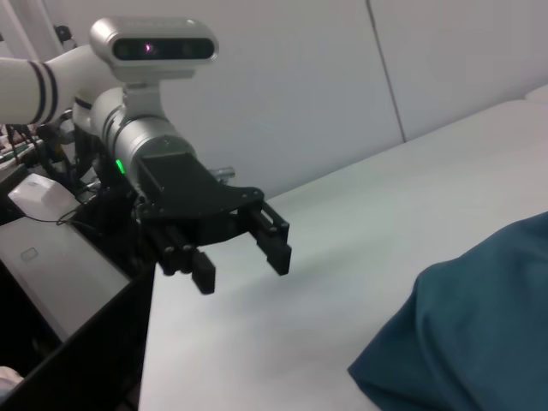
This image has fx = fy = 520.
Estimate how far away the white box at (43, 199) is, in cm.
164.2
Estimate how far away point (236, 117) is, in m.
0.765
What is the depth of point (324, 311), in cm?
45.9
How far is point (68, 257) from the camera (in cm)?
166.0
